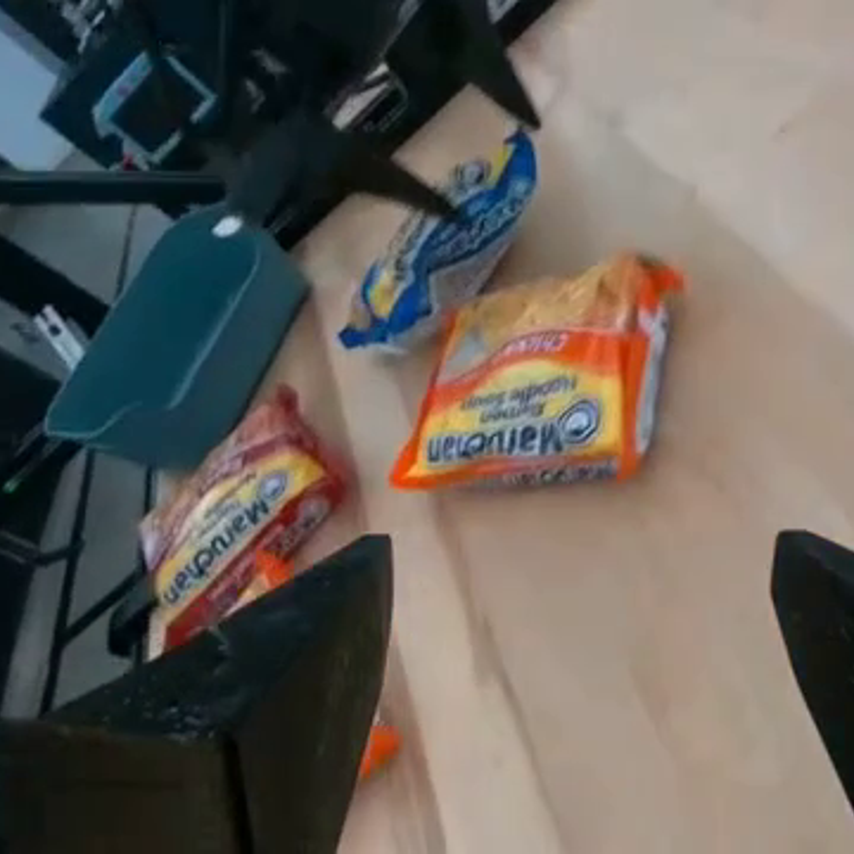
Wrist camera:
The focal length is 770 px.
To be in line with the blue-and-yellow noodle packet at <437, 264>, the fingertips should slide 4.7 centimeters left.
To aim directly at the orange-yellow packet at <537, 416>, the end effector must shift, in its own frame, down.
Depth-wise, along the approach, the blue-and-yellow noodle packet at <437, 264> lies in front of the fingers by 30.8 centimeters.
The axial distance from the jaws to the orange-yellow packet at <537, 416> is 20.9 centimeters.
